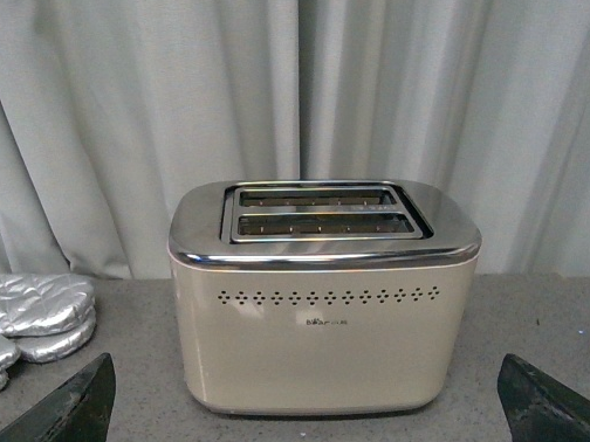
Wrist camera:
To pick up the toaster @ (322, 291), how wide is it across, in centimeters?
23.2 cm
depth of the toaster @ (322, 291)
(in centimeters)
34.7 cm
